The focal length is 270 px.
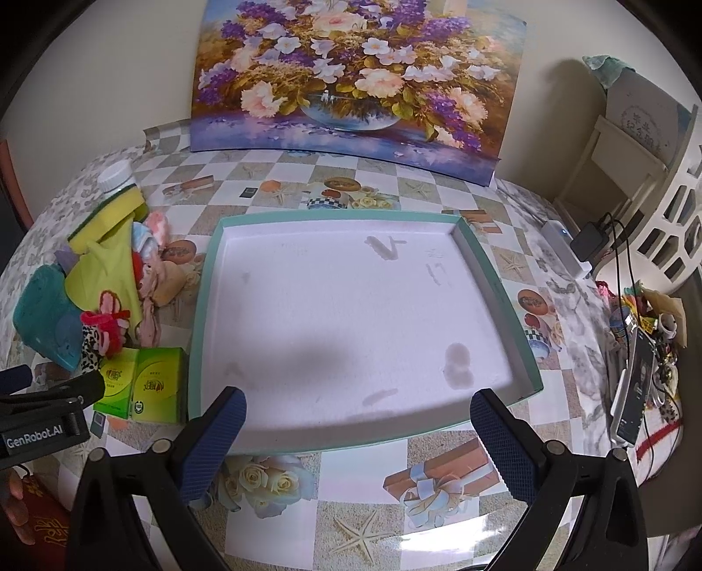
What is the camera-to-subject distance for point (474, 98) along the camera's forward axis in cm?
32.4

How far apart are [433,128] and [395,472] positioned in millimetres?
487

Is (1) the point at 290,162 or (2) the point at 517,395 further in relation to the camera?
(1) the point at 290,162

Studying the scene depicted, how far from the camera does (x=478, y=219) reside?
0.362 m

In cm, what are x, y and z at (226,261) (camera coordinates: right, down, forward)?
(-13.6, -5.1, 25.7)

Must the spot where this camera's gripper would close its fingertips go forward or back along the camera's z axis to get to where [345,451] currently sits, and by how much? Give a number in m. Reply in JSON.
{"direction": "forward", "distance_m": 0.053}

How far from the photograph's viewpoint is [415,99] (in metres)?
0.340

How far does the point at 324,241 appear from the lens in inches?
11.35

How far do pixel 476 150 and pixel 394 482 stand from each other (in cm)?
50.5

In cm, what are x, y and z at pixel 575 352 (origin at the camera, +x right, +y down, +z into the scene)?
(28.4, 5.6, 26.0)

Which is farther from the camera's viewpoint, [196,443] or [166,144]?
[166,144]

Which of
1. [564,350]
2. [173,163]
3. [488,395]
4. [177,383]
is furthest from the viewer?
[173,163]

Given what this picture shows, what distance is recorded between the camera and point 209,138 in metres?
0.379

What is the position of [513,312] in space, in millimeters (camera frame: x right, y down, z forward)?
(160, 3, 240)

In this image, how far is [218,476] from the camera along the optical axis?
155mm

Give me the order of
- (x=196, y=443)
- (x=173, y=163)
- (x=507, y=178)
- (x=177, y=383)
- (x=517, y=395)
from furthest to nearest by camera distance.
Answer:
(x=507, y=178) → (x=173, y=163) → (x=517, y=395) → (x=177, y=383) → (x=196, y=443)

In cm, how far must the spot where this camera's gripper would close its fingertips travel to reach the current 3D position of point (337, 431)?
8.2

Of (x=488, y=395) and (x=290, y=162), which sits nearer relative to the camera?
(x=488, y=395)

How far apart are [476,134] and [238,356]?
494mm

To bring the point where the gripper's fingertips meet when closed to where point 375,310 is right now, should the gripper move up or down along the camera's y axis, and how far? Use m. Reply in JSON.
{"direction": "up", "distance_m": 0.035}

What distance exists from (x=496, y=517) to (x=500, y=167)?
24.36 inches

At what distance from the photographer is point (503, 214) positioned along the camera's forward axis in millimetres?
387

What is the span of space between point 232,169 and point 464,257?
372 mm

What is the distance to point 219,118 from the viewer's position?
0.355 metres

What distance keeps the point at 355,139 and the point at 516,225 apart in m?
0.309

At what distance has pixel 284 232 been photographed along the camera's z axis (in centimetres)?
28.5

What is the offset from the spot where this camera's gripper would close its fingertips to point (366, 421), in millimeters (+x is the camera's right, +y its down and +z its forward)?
(7, 49, 66)
